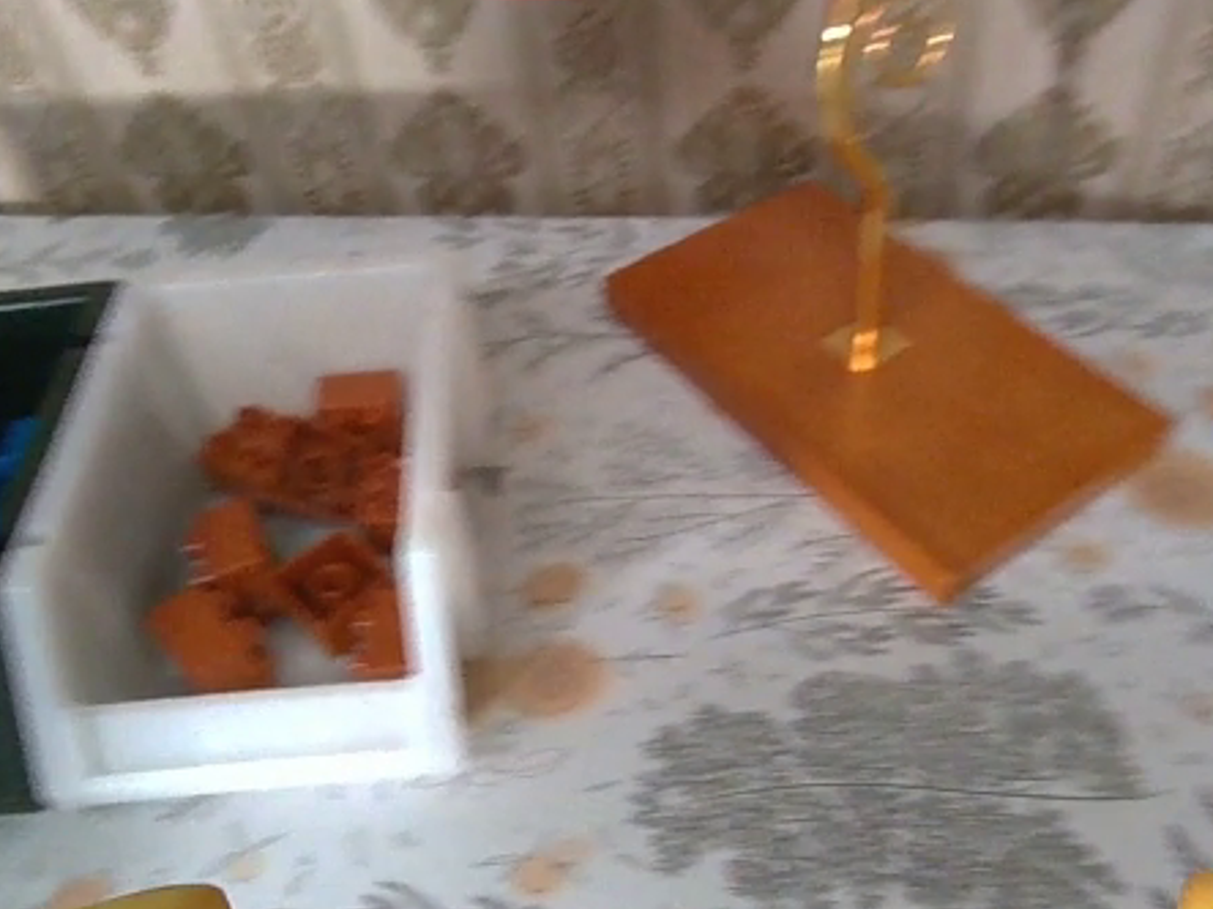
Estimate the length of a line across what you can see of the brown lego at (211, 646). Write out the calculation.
Actual size ≈ 2.5 cm
Edges: (181, 669), (249, 619)
Apparent size = sqrt((249 - 181)^2 + (669 - 619)^2) = 84 px
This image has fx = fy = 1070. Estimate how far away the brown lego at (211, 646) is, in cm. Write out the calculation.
Distance from the camera = focal length * actual size / apparent size = 1070 * 2.5 / 84 = 31.8 cm
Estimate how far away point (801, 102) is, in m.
0.49
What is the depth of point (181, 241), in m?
0.53
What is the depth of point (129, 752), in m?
0.30
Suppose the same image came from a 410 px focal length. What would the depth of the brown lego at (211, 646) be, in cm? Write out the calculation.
Distance from the camera = focal length * actual size / apparent size = 410 * 2.5 / 84 = 12.2 cm
